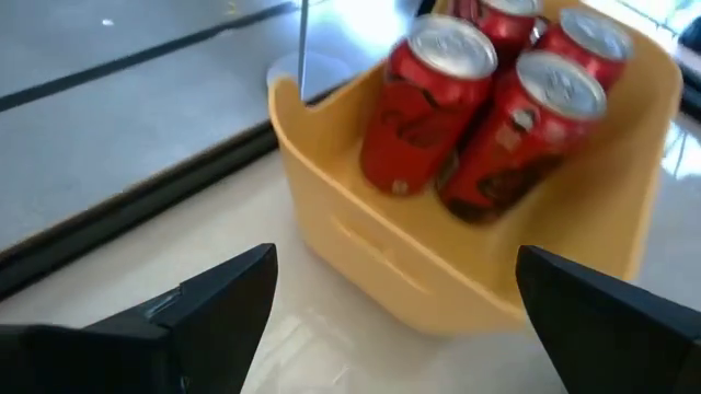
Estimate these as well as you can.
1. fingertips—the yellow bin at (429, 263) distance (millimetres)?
38
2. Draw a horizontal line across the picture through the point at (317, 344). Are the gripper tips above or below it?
above
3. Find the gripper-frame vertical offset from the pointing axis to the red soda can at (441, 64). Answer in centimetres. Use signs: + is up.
6
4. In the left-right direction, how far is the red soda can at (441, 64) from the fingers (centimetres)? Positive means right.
4
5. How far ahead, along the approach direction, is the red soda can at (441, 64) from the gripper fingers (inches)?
4
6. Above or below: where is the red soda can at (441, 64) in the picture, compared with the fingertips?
above
